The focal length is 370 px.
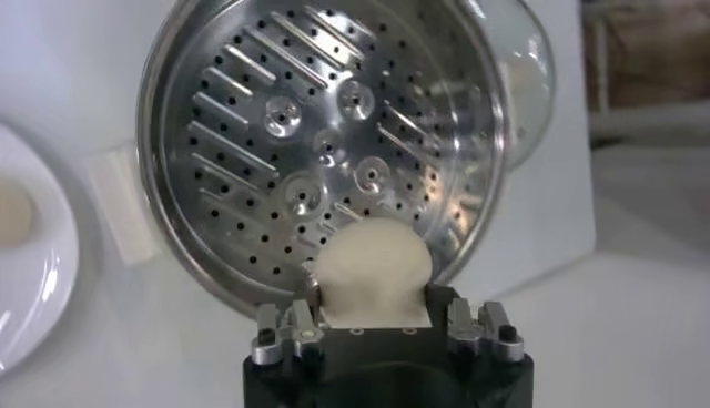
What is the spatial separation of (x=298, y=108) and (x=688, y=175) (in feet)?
3.878

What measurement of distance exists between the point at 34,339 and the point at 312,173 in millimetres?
350

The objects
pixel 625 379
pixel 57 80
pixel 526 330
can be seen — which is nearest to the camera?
pixel 57 80

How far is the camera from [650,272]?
0.616m

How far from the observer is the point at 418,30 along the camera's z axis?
0.348 metres

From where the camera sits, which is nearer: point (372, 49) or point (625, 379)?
point (372, 49)

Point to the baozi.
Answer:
(372,269)

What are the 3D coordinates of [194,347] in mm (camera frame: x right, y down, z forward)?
(-210, 176, 467)

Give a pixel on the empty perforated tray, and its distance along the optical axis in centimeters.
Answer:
(314, 144), 33.9 centimeters

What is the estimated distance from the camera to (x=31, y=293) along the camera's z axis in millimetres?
387

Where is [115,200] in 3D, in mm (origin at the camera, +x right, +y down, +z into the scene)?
(-164, -7, 246)

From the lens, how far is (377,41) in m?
0.350

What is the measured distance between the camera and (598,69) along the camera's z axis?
5.483ft

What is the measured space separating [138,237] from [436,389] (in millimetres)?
226

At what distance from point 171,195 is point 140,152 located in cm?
7.0

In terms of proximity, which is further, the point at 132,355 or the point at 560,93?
the point at 560,93

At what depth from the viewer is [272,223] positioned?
1.111 ft

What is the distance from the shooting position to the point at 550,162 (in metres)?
0.639

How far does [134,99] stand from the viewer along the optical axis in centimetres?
40.6
